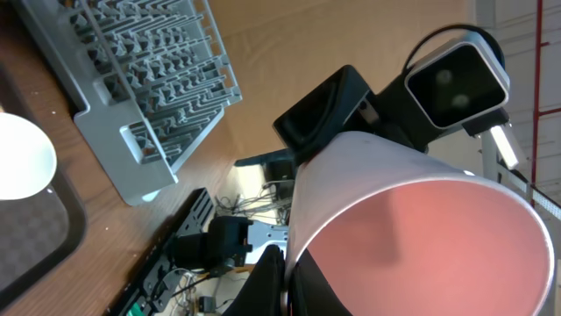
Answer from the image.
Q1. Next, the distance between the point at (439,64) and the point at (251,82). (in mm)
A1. Approximately 811 millimetres.

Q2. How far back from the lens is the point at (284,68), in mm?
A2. 899 millimetres or so.

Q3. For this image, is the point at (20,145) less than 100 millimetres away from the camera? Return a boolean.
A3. False

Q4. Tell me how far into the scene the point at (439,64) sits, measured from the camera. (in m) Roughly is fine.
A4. 0.16 metres or so.

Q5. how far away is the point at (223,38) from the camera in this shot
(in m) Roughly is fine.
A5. 0.89 metres or so.

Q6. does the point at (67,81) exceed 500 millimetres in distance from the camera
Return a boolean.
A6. False

